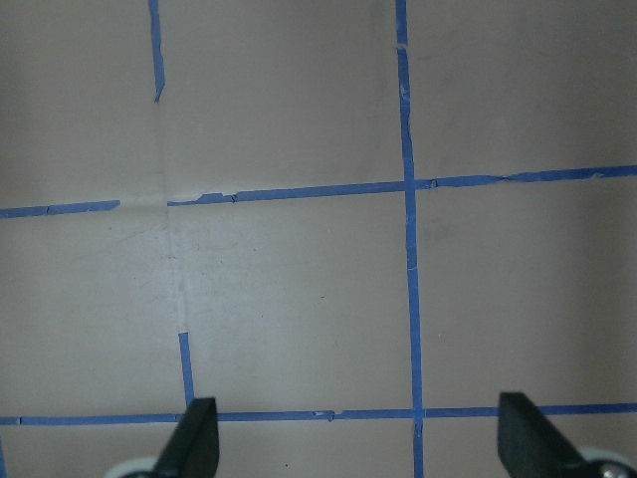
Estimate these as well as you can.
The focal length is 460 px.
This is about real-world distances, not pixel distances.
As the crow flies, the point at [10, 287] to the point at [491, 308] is 52cm.
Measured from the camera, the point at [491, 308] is 47cm away.
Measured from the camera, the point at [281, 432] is 51cm away.
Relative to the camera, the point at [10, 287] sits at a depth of 52cm.
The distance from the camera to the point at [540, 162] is 45cm.
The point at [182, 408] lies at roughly 52cm from the camera.
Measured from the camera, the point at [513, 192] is 46cm away.
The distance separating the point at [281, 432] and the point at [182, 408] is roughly 11cm.
